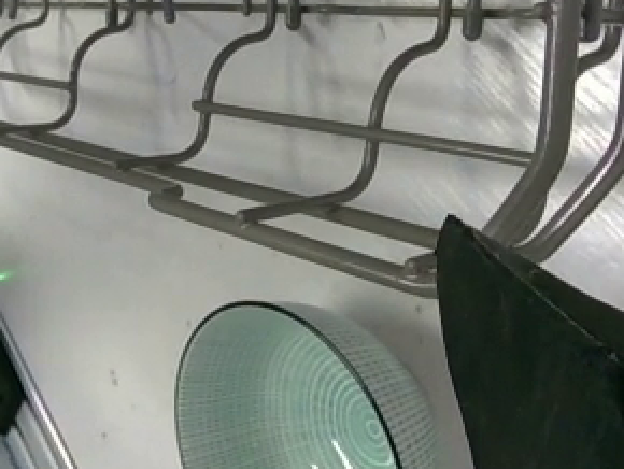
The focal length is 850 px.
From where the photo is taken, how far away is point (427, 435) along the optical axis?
0.283 metres

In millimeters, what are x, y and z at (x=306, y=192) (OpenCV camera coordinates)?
(-3, -18, 352)

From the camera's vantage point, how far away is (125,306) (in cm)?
46.2

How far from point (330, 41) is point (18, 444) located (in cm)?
38.8

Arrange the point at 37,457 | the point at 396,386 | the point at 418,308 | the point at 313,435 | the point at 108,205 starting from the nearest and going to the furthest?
the point at 396,386
the point at 418,308
the point at 313,435
the point at 108,205
the point at 37,457

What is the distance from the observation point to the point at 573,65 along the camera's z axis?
0.546 ft

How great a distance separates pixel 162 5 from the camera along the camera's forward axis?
388 millimetres

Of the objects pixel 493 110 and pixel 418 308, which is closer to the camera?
pixel 493 110

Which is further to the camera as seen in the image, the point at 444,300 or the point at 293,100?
the point at 293,100

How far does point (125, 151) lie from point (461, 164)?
0.679 ft

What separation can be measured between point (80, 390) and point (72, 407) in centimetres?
1.9

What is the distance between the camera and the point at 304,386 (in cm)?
34.1

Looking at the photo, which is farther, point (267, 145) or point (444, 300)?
point (267, 145)

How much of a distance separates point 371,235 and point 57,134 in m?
0.237

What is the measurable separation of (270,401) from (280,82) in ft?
0.425

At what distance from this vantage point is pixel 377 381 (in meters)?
0.275

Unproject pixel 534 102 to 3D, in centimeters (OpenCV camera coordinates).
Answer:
(7.0, -4.2, 27.4)

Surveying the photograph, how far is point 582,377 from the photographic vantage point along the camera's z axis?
0.093 meters

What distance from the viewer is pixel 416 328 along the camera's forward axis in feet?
1.066

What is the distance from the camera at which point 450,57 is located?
292 millimetres

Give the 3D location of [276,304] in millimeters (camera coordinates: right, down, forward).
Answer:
(-13, 23, 293)

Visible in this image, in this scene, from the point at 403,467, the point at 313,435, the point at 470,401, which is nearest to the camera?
the point at 470,401

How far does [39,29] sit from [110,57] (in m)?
0.075
